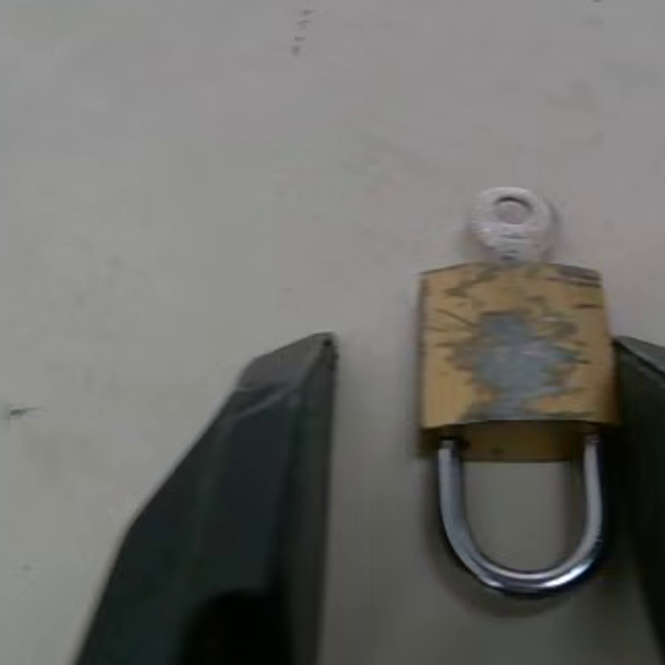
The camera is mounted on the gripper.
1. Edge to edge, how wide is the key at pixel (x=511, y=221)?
1.3 centimeters or so.
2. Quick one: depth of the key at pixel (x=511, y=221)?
Its depth is about 11.4 centimeters.
